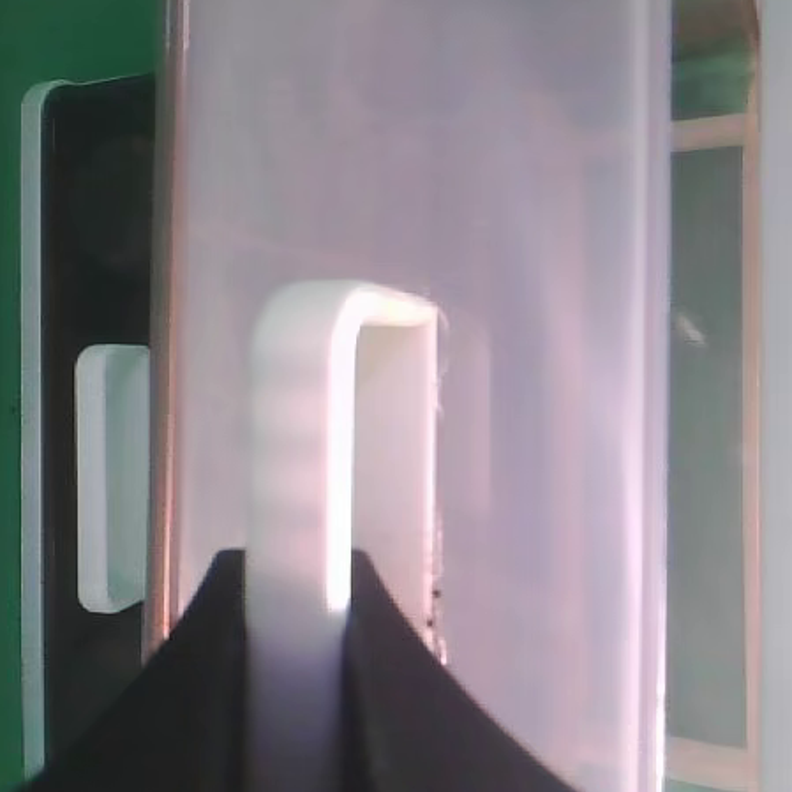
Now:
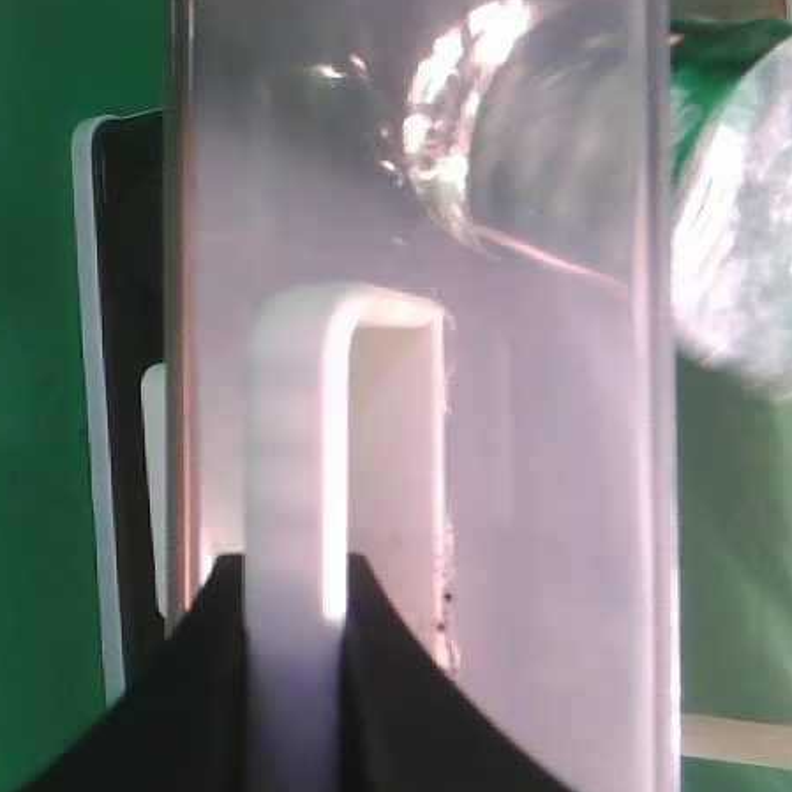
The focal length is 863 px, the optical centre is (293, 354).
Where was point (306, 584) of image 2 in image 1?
moved
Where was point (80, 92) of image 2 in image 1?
[36, 53]
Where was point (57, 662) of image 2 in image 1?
out of view
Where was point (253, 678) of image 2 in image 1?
on the gripper
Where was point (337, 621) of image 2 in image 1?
moved
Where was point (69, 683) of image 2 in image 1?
out of view
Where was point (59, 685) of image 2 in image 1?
out of view
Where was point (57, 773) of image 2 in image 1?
on the gripper
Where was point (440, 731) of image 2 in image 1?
on the gripper
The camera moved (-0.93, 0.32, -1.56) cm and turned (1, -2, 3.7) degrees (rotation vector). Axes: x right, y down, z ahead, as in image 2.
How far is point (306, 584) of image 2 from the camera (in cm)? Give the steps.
Same point in image 1: it moved, so can't triangulate
Estimated depth: about 9.6 cm
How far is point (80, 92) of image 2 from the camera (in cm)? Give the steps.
Same point in image 1: (36, 53)
Lens distortion: small
Without the rotation = (36, 53) rotated by (-1, 2, -3.7) degrees = (52, 89)
Disparity in x = 52 - 80 = -28 px
Pixels from centre = 52 - 293 = -241 px
Depth = (focal length * move right - pixels from centre * move ahead) / disparity = (863 * (-0.93) - (-241) * (-1.56)) / (-28) = (-802.59 - 375.96) / (-28) = -1178.55 / (-28) = 42.1 cm
